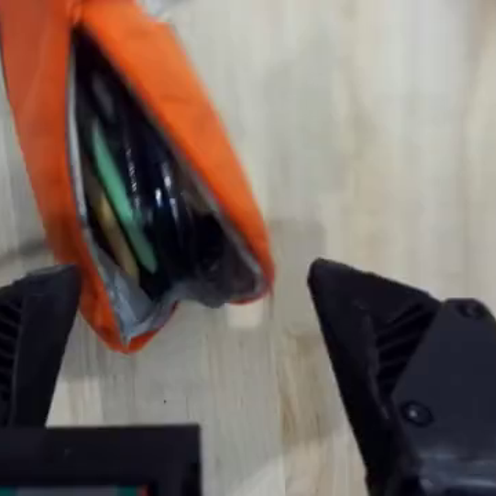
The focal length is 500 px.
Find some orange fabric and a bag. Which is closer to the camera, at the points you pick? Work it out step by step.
Orange fabric: pixel (135, 40), depth ≈ 21.7 cm
Bag: pixel (150, 212), depth ≈ 27.4 cm
Comparison: 21.7 < 27.4
Closer: orange fabric
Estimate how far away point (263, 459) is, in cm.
33.5
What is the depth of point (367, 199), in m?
0.327
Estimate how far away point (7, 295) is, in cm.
15.8
